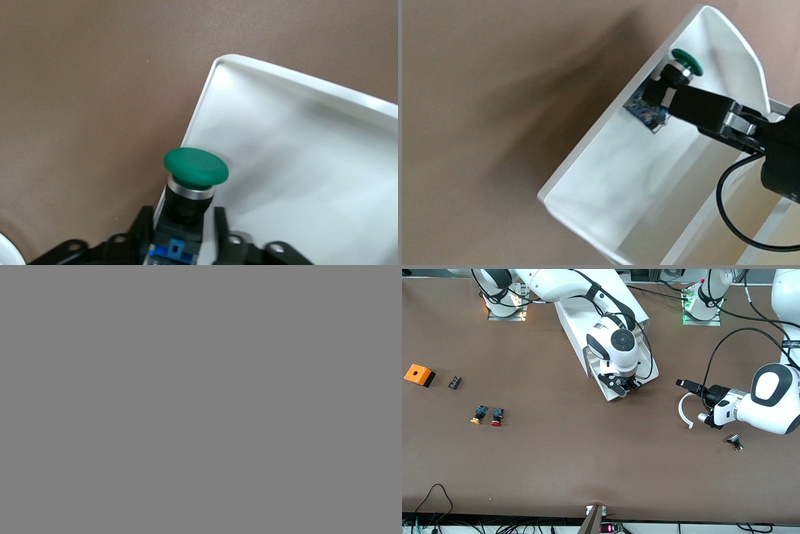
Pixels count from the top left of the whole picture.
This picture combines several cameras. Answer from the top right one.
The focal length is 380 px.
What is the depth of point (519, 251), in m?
0.475
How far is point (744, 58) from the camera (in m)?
0.409
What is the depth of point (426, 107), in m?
0.315
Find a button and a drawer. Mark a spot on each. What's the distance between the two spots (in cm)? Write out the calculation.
Button: at (684, 62), depth ≈ 36.3 cm
Drawer: at (635, 188), depth ≈ 45.3 cm
Difference across the image ≈ 13.9 cm
Depth difference = 45.3 - 36.3 = 9.0 cm
Straight-line distance = sqrt(difference across the image^2 + depth difference^2) = sqrt(13.9^2 + 9.0^2) = 16.6 cm
